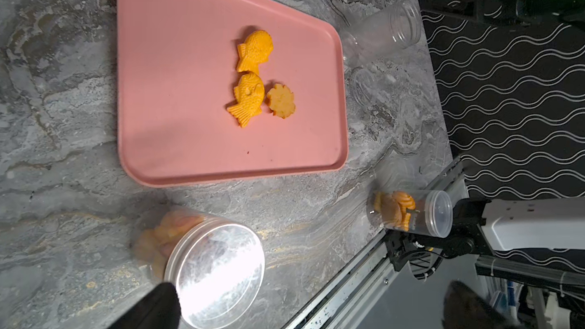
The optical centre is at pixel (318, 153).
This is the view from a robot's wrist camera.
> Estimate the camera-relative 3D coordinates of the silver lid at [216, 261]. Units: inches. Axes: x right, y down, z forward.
(-2.4, 2.8, 7.0)
